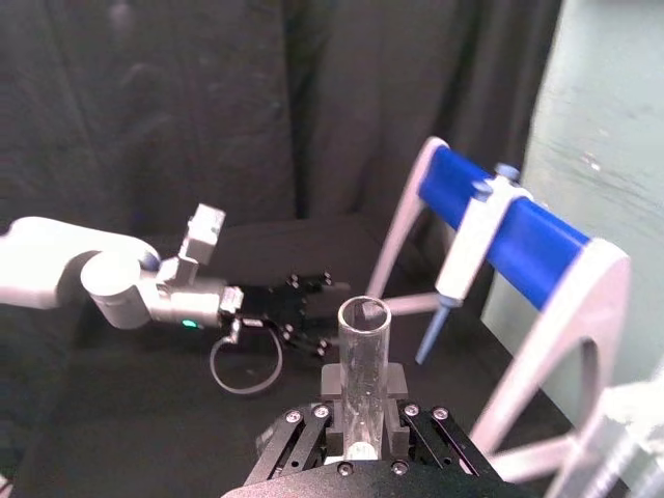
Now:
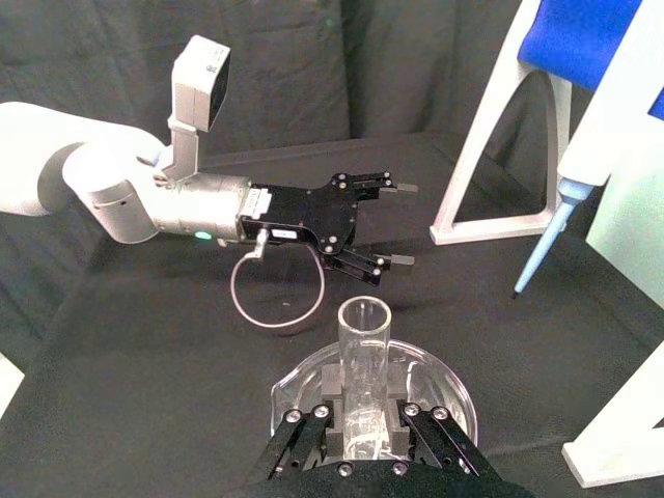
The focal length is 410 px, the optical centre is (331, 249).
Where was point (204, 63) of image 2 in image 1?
[209, 226]
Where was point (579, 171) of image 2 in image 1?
[448, 288]
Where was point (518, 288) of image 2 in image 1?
[418, 360]
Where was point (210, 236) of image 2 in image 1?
[194, 323]
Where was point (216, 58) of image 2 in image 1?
[217, 222]
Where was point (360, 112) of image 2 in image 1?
[306, 197]
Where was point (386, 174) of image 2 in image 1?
[327, 275]
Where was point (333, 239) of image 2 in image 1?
[290, 327]
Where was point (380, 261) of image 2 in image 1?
[323, 344]
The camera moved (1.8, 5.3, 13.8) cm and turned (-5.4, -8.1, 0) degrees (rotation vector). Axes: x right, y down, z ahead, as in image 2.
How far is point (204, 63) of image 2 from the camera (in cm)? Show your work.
Match in image 1: (209, 226)
Lens distortion: small
Corrected for the turn = (209, 226) rotated by (5.4, 8.1, 0) degrees = (269, 188)
Parallax in y = 188 - 63 = 125 px
Pixels from centre = 188 - 249 = -61 px
Depth = (focal length · move down - pixels from centre · move ahead) / parallax = (410 · 5.3 - (-61) · 13.8) / 125 = (2173 - (-841.8)) / 125 = 3014.8 / 125 = 24.1 cm
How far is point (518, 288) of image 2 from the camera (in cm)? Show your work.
Match in image 1: (418, 360)
Lens distortion: small
Corrected for the turn = (418, 360) rotated by (5.4, 8.1, 0) degrees = (478, 323)
Parallax in x = 478 - 518 = -40 px
Pixels from centre = 478 - 331 = 147 px
Depth = (focal length · move right - pixels from centre · move ahead) / parallax = (410 · 1.8 - 147 · 13.8) / (-40) = (738 - 2028.6) / (-40) = -1290.6 / (-40) = 32.3 cm
